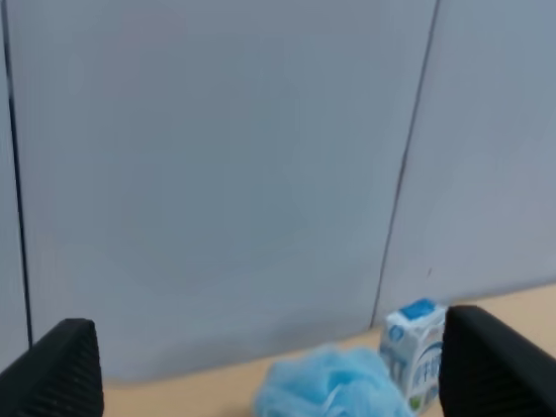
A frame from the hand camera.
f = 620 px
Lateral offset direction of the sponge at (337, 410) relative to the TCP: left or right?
right
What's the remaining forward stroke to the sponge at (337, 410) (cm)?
around 26.1 cm
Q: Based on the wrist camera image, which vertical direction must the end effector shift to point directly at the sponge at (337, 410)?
down
